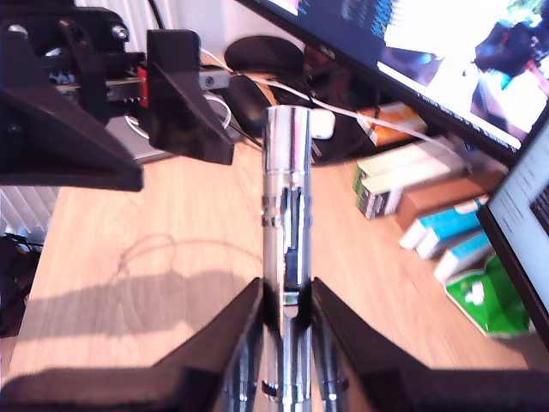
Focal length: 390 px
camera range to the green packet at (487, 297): 459 millimetres.
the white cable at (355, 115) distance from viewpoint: 669 millimetres.
